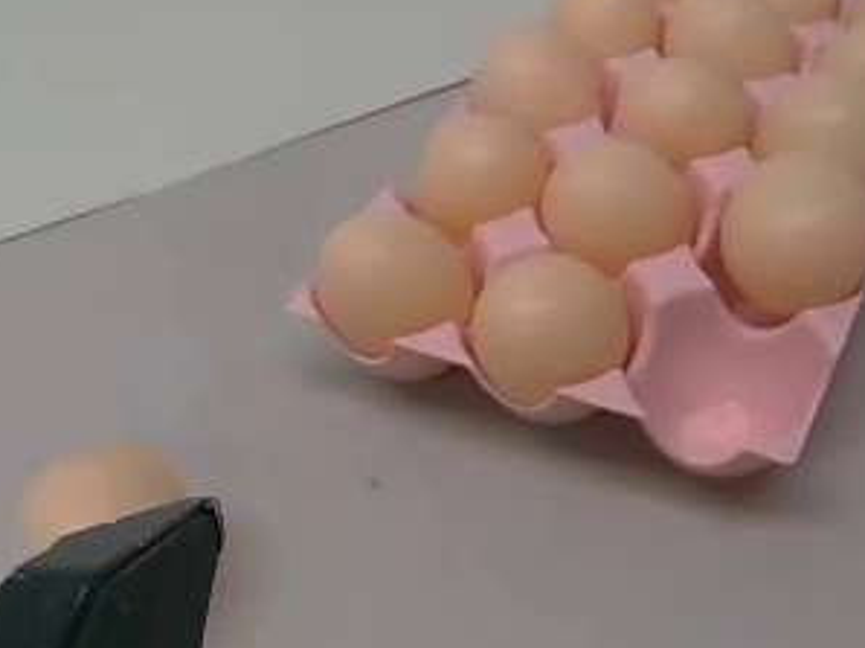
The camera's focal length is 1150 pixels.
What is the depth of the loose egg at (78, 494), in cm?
24.7
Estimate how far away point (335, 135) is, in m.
0.404
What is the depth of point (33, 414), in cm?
31.5
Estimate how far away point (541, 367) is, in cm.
26.9
